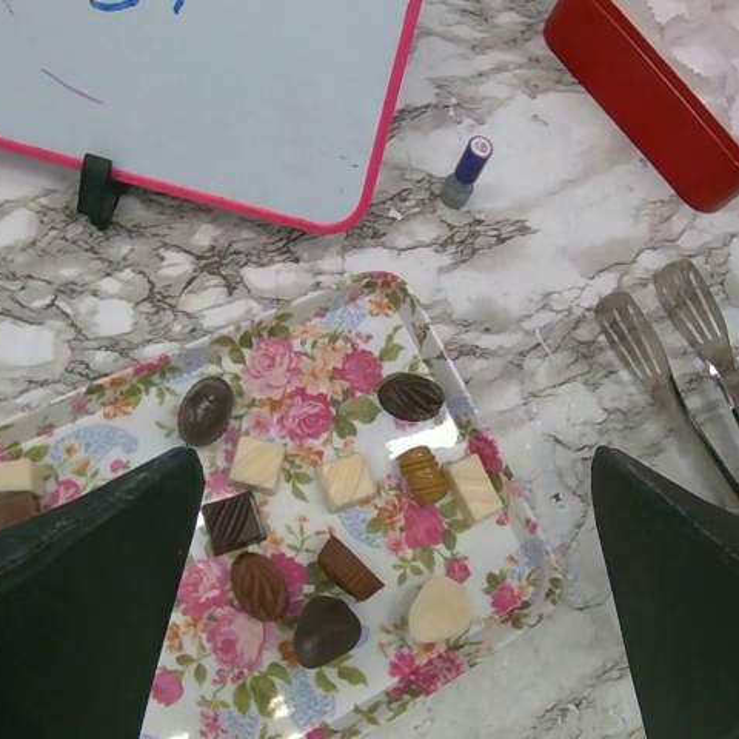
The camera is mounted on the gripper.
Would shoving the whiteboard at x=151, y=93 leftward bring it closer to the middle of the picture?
No
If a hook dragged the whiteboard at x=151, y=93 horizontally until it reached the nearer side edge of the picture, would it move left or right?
Left
